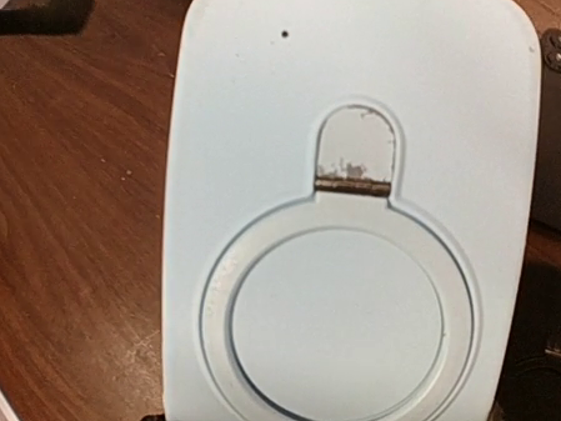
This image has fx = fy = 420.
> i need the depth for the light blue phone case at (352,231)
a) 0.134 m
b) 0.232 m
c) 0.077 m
c
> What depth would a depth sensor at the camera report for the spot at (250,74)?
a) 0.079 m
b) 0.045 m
a
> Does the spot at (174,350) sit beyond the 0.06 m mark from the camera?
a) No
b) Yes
b
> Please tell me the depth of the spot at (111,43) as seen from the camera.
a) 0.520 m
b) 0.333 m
b
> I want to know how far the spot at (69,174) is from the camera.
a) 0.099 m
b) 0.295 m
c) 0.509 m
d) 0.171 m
b
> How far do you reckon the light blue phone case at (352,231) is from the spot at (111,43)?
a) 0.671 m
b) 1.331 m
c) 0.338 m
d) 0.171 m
c
